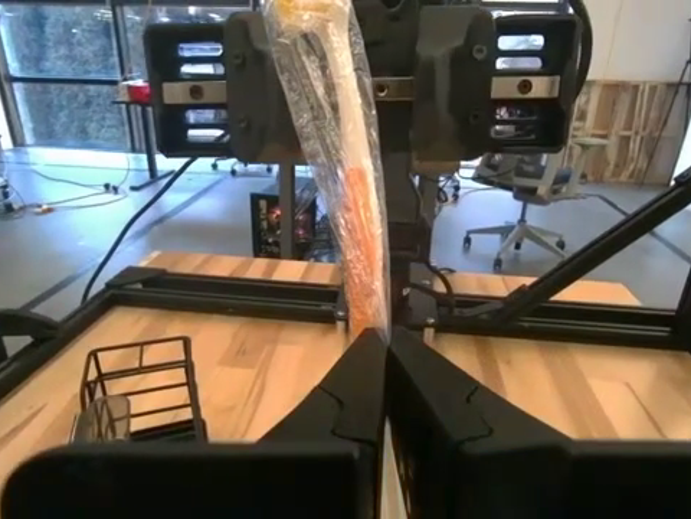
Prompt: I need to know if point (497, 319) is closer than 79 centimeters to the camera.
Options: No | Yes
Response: Yes

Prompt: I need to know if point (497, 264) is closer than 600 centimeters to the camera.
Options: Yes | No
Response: Yes

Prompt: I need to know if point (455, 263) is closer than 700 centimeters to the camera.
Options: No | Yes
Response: Yes

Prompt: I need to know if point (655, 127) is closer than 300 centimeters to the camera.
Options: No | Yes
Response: No

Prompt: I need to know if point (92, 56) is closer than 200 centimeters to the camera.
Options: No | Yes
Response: No

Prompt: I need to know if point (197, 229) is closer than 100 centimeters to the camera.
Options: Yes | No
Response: No

